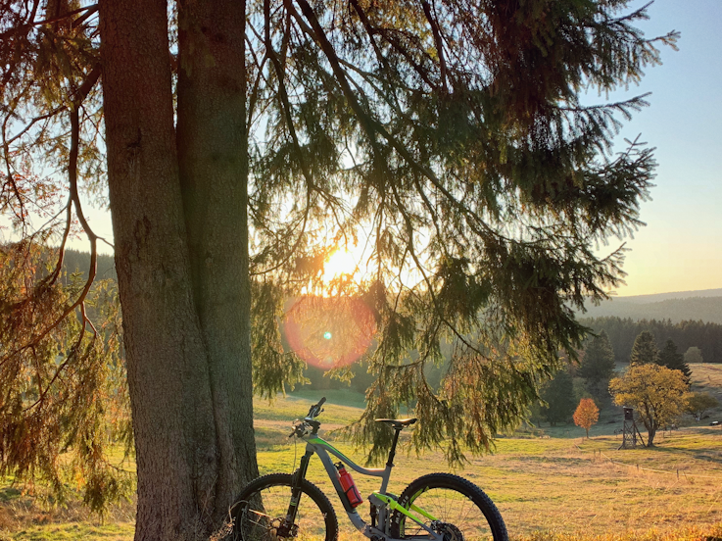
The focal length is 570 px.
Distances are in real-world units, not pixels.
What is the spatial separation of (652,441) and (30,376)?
4968 centimetres

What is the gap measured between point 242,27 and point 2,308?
3343 millimetres

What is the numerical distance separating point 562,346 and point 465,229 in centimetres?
139

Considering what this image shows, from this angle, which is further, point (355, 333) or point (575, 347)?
point (355, 333)

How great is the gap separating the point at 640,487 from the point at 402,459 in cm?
1069

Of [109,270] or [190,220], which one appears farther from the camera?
[109,270]

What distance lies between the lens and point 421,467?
25178 millimetres

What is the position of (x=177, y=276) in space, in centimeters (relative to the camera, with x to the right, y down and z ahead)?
(-135, 5, 415)

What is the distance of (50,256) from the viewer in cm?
634

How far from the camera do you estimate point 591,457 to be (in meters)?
35.6

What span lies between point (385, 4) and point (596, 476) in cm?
2625

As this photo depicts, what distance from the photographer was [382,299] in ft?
20.1

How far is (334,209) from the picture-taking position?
6.49 m

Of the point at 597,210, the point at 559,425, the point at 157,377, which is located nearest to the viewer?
the point at 157,377

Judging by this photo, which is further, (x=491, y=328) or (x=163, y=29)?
(x=491, y=328)

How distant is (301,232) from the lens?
6462 mm

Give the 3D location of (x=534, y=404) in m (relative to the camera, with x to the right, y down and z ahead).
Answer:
(1.68, 1.31, 5.57)

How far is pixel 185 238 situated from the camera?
4.28 meters

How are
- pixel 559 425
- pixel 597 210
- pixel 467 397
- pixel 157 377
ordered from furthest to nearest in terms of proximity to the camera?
pixel 559 425 > pixel 467 397 > pixel 597 210 > pixel 157 377

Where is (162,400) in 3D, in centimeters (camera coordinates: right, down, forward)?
(-143, 94, 401)

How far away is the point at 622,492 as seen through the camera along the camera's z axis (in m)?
21.9

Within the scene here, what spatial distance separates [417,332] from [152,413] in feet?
9.63

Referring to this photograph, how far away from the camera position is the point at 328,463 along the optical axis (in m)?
4.05
